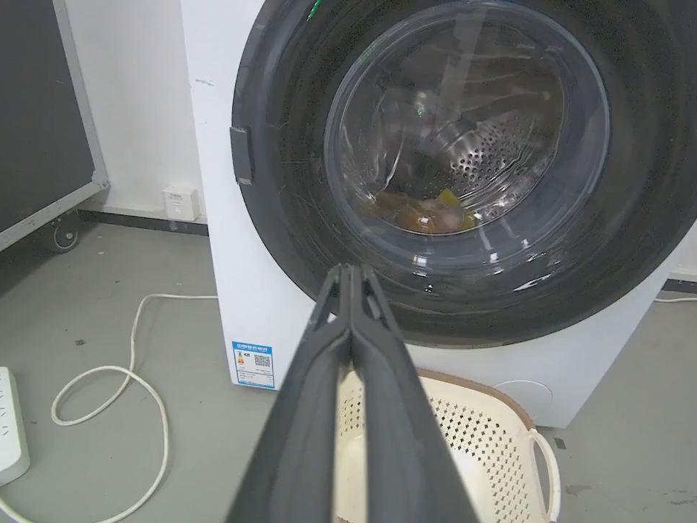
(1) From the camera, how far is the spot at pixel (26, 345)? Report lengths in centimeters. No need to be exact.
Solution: 75 centimeters
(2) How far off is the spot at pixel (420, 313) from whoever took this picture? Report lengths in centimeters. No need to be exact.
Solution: 47 centimeters
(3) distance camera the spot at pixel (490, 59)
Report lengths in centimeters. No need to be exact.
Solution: 36 centimeters
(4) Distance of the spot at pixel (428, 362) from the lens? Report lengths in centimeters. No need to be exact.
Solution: 57 centimeters
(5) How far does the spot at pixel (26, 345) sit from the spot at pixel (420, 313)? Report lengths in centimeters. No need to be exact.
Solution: 84 centimeters
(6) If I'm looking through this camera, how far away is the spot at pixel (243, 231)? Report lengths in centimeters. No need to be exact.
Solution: 48 centimeters
